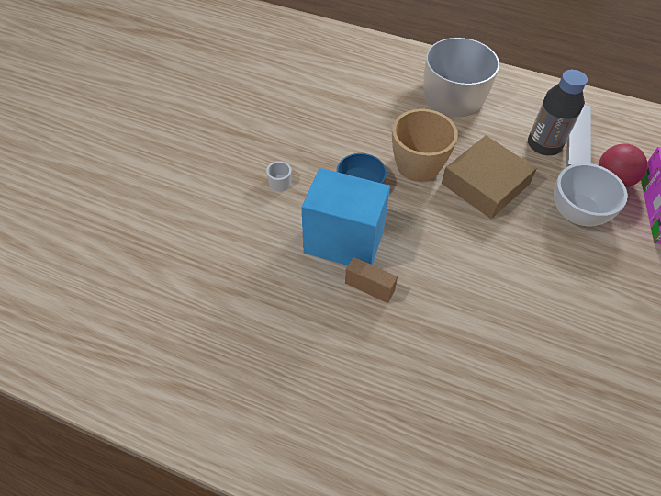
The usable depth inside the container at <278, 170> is 2 cm.
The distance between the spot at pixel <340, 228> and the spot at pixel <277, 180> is 14 cm.
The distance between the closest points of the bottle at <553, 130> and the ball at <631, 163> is 5 cm.
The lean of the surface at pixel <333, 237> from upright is 0 deg.
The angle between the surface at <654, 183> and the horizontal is 90 deg.
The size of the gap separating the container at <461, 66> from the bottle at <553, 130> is 7 cm.
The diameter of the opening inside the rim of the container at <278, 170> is 3 cm.
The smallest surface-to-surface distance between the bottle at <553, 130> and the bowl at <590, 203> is 5 cm.
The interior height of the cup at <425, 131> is 6 cm.
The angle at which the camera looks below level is 56 deg.
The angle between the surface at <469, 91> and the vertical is 2 deg.
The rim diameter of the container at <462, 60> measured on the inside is 10 cm.
